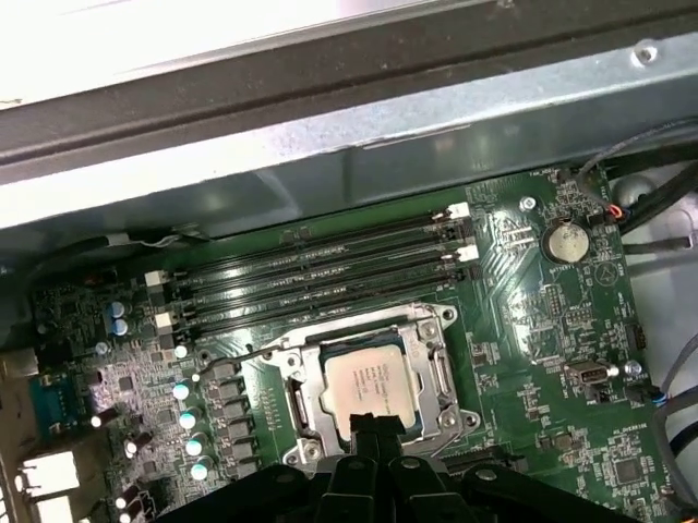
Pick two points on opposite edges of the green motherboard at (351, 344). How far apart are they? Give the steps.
Actual size ≈ 29.7 cm
Endpoints: (41, 344), (644, 344)
Apparent size = 644 - 41 = 603 px
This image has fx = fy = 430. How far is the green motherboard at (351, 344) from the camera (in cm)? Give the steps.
Distance from the camera = focal length · actual size / apparent size = 430 · 29.7 / 603 = 21.2 cm
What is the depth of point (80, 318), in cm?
22.0
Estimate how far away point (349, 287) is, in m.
0.219
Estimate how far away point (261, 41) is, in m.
0.243
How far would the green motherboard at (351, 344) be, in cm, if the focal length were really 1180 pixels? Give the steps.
Distance from the camera = focal length · actual size / apparent size = 1180 · 29.7 / 603 = 58.1 cm
